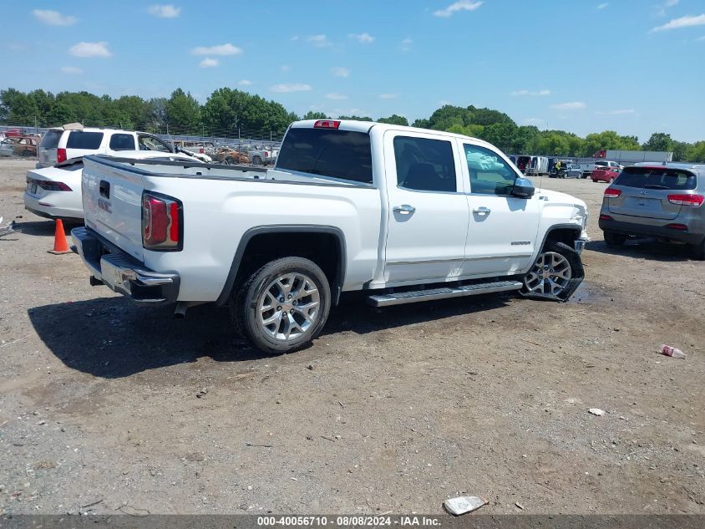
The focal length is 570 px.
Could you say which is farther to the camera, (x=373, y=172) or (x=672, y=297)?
(x=672, y=297)

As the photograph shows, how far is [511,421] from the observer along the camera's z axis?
4058 mm

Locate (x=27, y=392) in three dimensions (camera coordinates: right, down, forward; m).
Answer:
(-2.34, 0.92, 4.10)

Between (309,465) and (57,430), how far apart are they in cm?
164

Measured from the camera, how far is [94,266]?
4.96 metres

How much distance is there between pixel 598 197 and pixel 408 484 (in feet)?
89.1

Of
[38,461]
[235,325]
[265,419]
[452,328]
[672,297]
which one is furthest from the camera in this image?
[672,297]

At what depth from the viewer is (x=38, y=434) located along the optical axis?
3550mm

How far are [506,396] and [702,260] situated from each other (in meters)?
8.54

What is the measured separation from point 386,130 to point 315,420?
9.59 ft

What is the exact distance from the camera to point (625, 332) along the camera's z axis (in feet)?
20.7

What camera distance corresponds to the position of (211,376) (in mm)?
4540

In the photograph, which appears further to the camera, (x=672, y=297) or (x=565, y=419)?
(x=672, y=297)

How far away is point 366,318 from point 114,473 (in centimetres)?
339

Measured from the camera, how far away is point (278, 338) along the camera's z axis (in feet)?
16.0

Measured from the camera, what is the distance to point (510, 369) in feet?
16.5

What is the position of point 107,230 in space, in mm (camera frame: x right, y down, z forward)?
(-2116, -296, 4916)

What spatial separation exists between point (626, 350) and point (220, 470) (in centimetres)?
429

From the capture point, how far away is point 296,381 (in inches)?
177

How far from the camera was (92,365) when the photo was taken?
181 inches

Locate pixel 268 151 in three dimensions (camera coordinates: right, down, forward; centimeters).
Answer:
(-627, -842, 4250)

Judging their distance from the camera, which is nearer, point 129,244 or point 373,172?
point 129,244

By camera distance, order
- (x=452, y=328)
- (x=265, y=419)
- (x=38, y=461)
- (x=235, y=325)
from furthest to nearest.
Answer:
(x=452, y=328) → (x=235, y=325) → (x=265, y=419) → (x=38, y=461)
